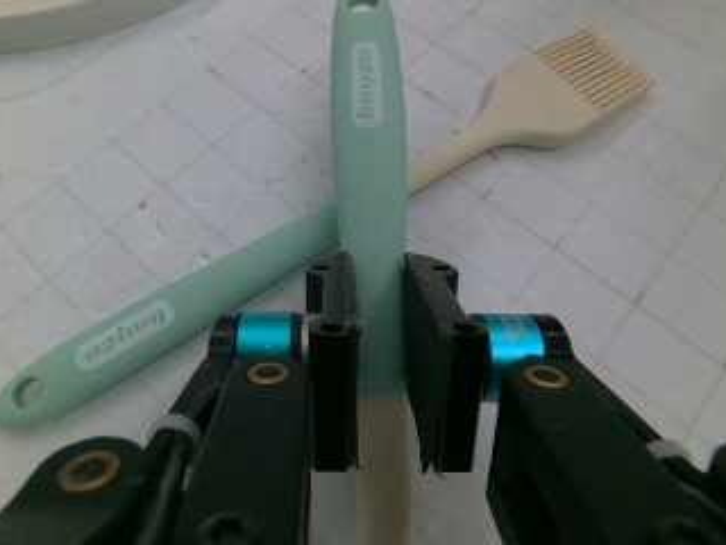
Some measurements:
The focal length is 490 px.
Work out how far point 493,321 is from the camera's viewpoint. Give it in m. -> about 0.077 m
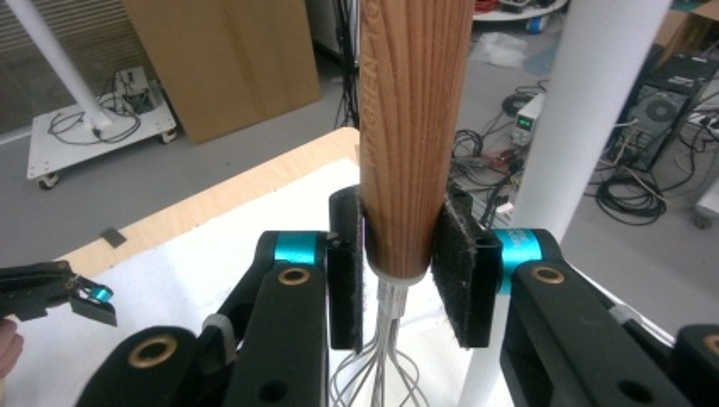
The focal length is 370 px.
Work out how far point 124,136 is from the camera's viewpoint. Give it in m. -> about 1.791 m
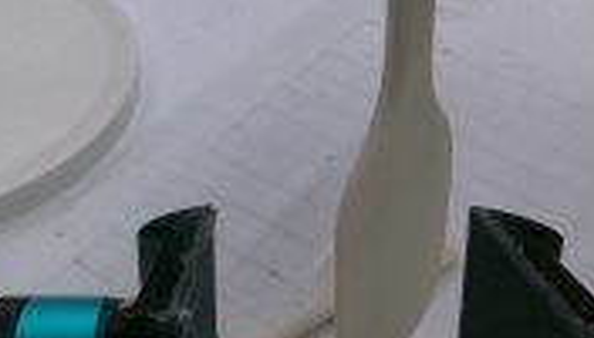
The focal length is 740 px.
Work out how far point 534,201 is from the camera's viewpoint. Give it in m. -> about 0.307 m
